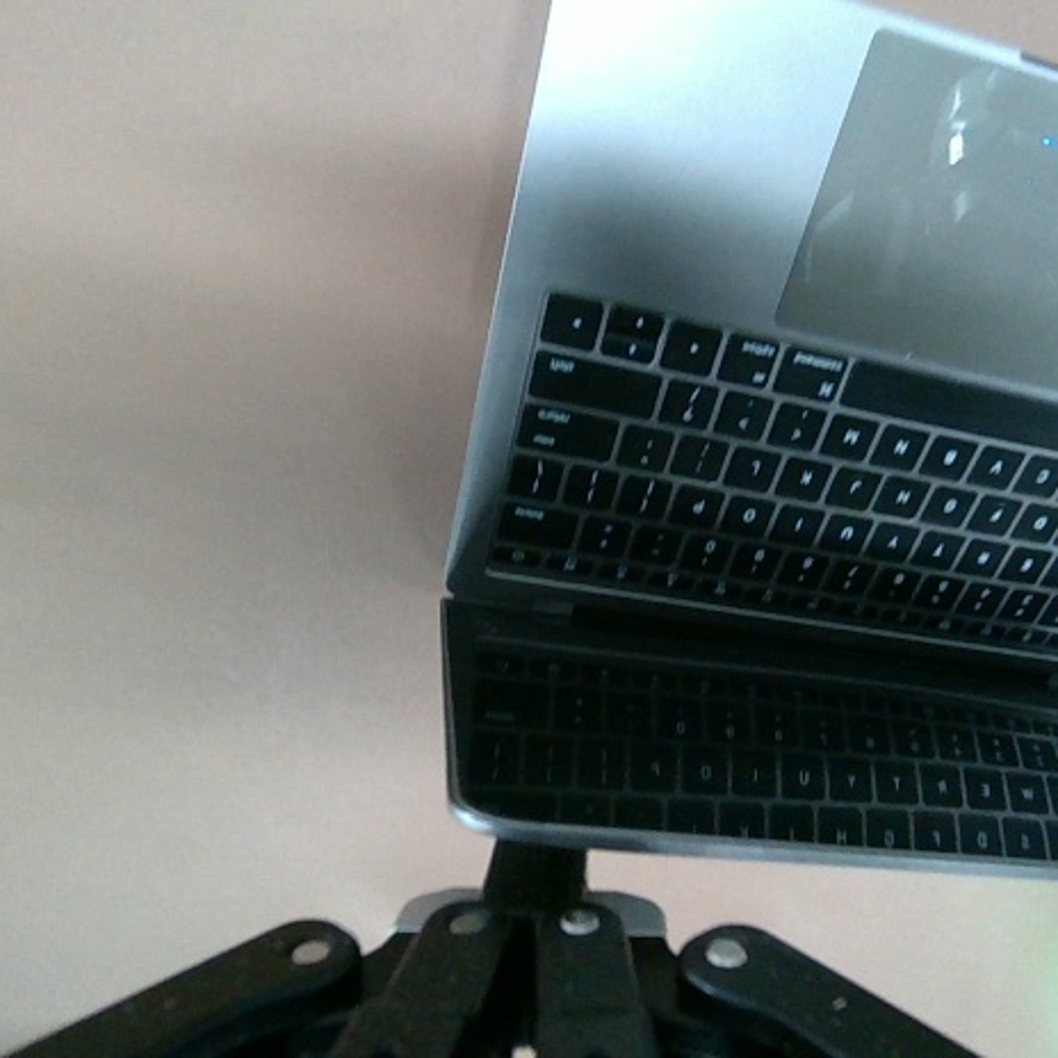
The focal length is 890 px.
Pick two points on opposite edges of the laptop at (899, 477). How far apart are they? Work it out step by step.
Real span ≈ 23.7 cm
Edge pixels: (874, 861), (929, 26)
Span in the image = sqrt((929 - 874)^2 + (861 - 26)^2) = 837 px
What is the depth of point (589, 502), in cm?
30.1
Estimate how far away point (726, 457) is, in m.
0.29
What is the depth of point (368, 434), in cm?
28.6
